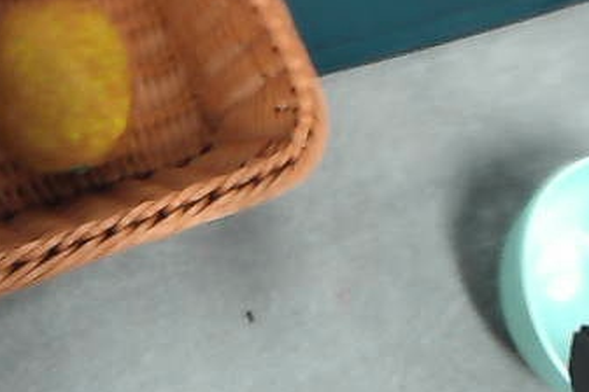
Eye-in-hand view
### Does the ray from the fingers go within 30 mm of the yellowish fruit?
Nope.

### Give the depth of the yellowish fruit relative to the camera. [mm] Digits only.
301

